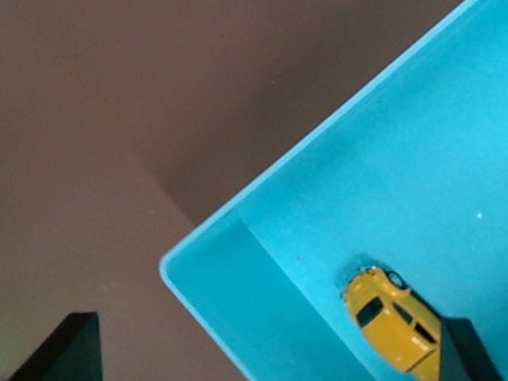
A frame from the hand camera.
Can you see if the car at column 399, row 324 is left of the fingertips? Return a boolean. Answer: False
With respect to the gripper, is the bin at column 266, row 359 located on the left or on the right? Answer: Left
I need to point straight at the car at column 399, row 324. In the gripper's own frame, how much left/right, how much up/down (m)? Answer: 0.073 metres to the right and 0.111 metres down
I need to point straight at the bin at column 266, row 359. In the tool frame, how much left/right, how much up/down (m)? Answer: 0.019 metres to the left and 0.128 metres down
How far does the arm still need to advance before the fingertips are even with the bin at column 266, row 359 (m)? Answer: 0.214 metres
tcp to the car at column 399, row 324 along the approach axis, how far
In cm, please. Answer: 22.9 centimetres
